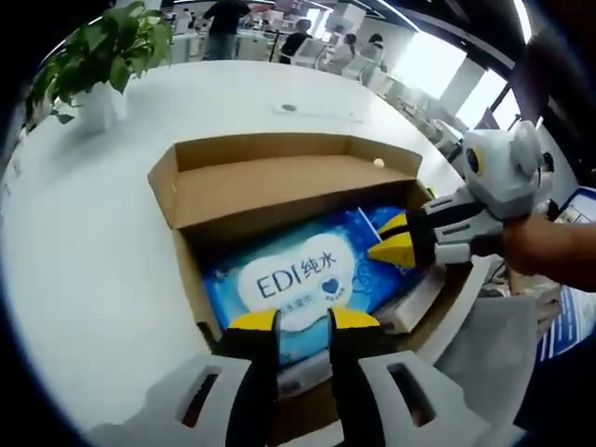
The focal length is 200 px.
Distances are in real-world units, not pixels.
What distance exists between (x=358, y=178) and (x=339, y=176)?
2.4 centimetres

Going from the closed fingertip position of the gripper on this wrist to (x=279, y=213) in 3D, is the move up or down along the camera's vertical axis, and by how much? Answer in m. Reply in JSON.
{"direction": "up", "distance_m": 0.057}

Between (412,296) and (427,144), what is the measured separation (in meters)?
0.78

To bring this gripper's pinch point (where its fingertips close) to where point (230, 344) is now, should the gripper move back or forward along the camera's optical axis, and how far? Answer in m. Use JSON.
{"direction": "back", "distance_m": 0.067}

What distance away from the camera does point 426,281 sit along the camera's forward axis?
182 mm

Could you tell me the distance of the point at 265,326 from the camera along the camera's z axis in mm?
77

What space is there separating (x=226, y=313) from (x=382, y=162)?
0.30m

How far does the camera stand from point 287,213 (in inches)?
6.40

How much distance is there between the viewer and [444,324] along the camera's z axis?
0.23 metres

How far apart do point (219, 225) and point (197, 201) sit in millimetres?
35

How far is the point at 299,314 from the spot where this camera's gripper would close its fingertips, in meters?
0.04

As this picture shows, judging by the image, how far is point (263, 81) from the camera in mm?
520

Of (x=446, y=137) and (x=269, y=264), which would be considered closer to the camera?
(x=269, y=264)

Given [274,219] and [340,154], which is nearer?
[274,219]

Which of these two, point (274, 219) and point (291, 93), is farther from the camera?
point (291, 93)

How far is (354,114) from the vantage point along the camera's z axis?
1.815 feet

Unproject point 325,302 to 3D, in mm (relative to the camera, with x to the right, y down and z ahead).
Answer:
(18, 71, 162)

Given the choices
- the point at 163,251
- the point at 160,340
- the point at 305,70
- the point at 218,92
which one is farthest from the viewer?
the point at 305,70

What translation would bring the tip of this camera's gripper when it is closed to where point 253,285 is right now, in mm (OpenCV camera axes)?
(-41, 3, 31)

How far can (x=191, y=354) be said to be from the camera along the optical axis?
0.13 meters

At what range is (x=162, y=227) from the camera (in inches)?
7.42

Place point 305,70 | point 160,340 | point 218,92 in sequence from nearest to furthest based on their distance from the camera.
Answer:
point 160,340 → point 218,92 → point 305,70

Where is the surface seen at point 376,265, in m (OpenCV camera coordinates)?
(0.073, 0.045, 0.188)

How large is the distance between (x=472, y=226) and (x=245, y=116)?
0.42 m

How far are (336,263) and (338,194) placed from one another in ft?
0.21

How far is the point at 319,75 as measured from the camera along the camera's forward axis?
774 millimetres

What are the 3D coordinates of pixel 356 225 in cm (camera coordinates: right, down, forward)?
(5.2, 0.4, 19.8)
